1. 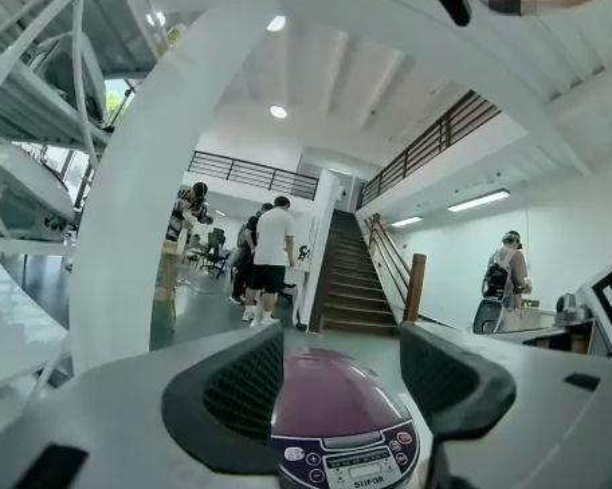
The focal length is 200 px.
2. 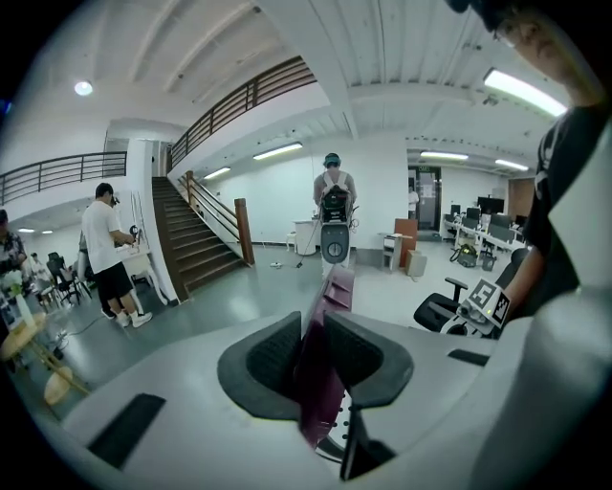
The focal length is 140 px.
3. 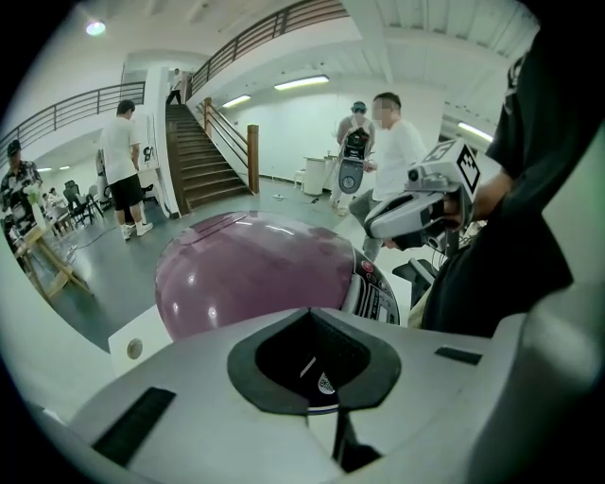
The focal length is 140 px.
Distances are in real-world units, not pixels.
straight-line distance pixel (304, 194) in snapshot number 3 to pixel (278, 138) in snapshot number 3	1.82m.
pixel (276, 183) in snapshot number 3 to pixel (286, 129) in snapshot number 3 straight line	1.41m.
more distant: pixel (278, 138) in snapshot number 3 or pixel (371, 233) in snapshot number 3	Pixel (278, 138) in snapshot number 3.
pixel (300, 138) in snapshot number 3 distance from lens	2.93m.
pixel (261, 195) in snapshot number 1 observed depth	6.45m.
